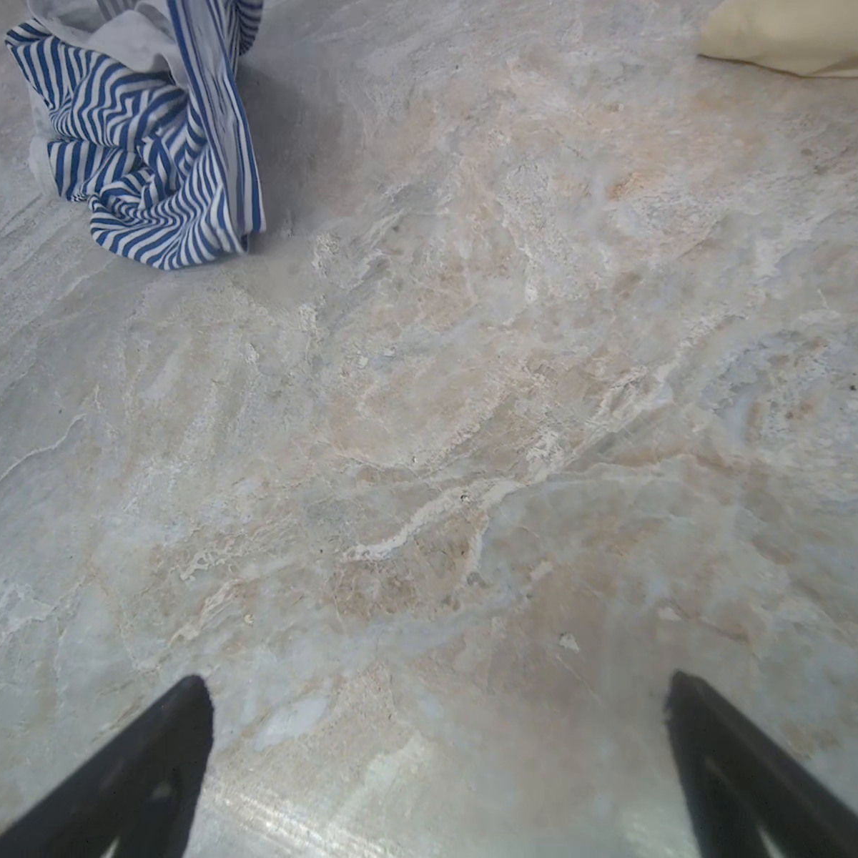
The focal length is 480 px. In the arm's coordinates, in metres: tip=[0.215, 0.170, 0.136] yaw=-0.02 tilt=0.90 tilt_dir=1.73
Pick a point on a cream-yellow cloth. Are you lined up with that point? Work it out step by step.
Cream-yellow cloth: pixel (803, 37)
Spot straight below the gripper: (505, 674)
Gap right in the image ≈ 0.177 m
Gap up in the image ≈ 0.287 m
Image right, in the arm's axes = (cos(yaw), sin(yaw)) = (cos(-0.02), sin(-0.02)) = (1.000, -0.020)
Image up, in the arm's axes = (-sin(yaw), cos(yaw)) = (0.020, 1.000)
Move = gap right × image right + gap up × image up = 0.177 × (1.000, -0.020) + 0.287 × (0.020, 1.000) = (0.183, 0.283) m
New position = tip + move = (0.215, 0.170) + (0.183, 0.283) = (0.398, 0.453) m
Length of the move = √(0.183² + 0.283²) = 0.337 m
Lined up (within 0.02 m)? 0.337 ≥ 0.02, so no
